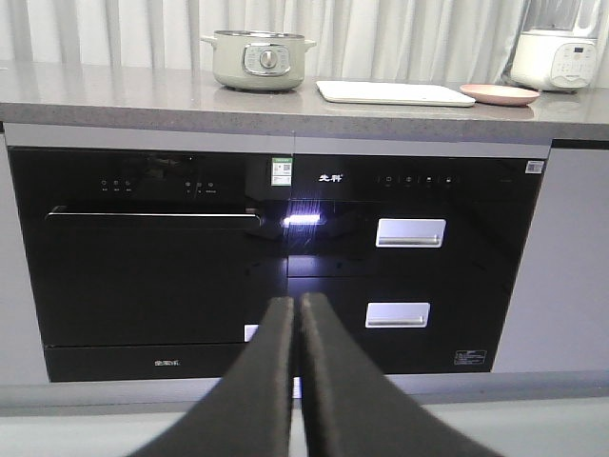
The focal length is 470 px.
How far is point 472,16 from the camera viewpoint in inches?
61.83

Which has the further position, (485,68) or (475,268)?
(485,68)

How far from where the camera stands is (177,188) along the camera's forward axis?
103.4 centimetres

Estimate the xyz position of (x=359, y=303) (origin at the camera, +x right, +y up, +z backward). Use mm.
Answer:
(167, -246, -1203)

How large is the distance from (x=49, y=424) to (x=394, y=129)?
1.142m

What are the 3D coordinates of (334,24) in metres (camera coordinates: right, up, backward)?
(0.131, 0.596, -1.532)

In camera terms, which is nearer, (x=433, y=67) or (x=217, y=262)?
(x=217, y=262)

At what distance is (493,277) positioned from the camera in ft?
3.962

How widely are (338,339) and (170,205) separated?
99.8 cm

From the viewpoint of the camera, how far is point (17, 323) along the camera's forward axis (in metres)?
1.121

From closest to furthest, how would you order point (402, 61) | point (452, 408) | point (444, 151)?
point (444, 151), point (452, 408), point (402, 61)

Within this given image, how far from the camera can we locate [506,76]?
5.294 feet

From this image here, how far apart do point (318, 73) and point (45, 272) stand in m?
1.018

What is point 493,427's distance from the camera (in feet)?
4.254

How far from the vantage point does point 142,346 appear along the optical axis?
1.181m

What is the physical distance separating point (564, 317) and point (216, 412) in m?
1.444

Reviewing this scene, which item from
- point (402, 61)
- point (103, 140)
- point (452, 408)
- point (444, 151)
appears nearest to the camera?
point (103, 140)

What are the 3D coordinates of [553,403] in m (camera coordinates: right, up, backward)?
(0.761, -0.576, -1.386)

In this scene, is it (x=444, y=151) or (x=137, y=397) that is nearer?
(x=444, y=151)

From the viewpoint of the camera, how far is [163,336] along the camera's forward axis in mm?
1176

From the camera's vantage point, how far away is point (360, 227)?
3.660ft

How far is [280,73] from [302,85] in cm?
20.1

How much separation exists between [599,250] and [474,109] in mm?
491
